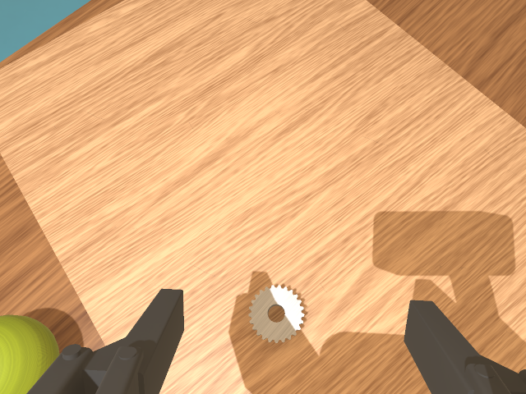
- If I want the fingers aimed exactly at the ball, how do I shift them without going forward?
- left by 5.4 inches, down by 2.0 inches
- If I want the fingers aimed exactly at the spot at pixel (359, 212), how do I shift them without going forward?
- right by 2.0 inches, up by 0.0 inches
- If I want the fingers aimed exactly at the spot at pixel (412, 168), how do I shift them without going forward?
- right by 3.6 inches, up by 1.1 inches
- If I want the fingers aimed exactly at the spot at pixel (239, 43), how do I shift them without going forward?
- left by 1.6 inches, up by 4.8 inches
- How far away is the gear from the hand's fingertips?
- 3.7 inches
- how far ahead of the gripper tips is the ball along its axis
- 1.5 inches
